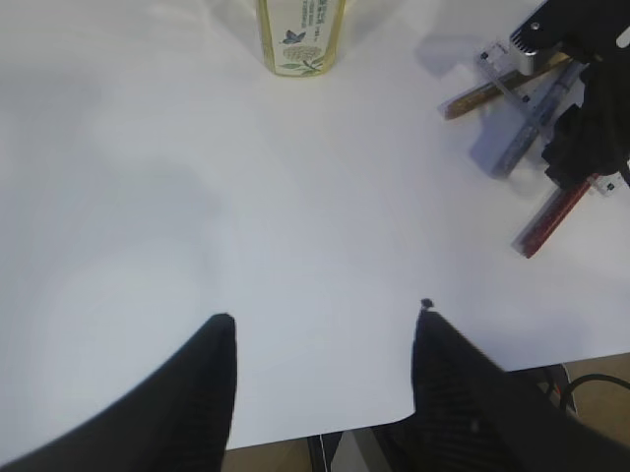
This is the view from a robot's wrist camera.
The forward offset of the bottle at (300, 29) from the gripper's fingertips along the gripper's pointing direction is 25 centimeters.
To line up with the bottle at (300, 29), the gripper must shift left.
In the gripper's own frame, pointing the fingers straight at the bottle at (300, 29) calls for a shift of 1 centimeter left and 7 centimeters up.
